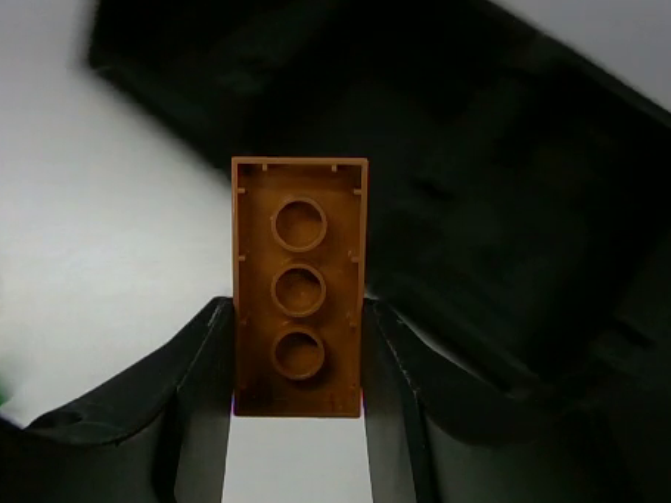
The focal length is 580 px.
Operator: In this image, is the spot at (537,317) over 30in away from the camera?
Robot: No.
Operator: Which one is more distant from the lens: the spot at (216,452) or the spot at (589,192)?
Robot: The spot at (589,192).
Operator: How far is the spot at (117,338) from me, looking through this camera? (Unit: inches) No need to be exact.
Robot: Roughly 14in.
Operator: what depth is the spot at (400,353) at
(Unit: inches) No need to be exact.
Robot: Roughly 4in.
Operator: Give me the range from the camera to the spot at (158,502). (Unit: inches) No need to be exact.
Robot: Roughly 3in.
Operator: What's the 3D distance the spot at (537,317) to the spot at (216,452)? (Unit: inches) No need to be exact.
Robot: Roughly 12in.
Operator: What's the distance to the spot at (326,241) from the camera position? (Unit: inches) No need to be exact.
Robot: Roughly 5in.
